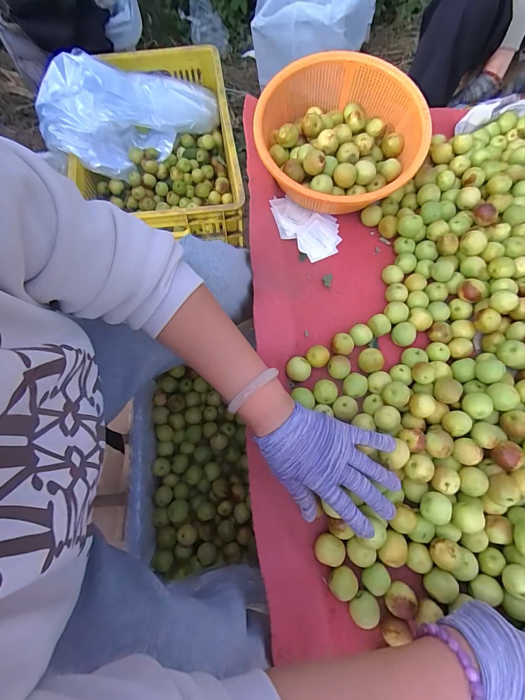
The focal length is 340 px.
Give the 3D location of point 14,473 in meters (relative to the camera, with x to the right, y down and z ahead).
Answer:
(-0.170, 0.085, 0.233)

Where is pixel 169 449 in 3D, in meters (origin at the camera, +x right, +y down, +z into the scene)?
(-0.176, 0.189, 0.646)

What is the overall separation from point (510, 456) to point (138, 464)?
0.535m

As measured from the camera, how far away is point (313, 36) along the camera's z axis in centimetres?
98.2

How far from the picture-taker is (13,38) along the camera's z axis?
1056mm

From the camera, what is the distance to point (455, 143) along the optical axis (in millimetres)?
593

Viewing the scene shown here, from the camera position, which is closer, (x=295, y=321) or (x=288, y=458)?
(x=288, y=458)

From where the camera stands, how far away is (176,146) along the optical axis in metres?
0.871

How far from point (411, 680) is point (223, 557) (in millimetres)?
374

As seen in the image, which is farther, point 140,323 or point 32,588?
point 140,323

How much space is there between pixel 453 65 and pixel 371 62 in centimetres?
52.5

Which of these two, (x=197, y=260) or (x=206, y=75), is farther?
(x=206, y=75)

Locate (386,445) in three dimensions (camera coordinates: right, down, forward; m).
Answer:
(0.142, 0.110, 0.391)

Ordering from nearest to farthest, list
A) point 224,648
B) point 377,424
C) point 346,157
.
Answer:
point 224,648
point 377,424
point 346,157

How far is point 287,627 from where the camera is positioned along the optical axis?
35.8cm

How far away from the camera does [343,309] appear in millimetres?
532

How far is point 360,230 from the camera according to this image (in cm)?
59.7

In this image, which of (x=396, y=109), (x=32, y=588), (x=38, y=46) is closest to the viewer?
(x=32, y=588)

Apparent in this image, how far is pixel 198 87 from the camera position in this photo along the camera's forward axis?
0.909 m

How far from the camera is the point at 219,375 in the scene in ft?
1.245

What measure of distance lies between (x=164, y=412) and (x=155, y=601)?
0.349 meters

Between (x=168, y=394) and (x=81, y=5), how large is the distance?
1162 millimetres

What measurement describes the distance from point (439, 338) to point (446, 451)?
0.167m
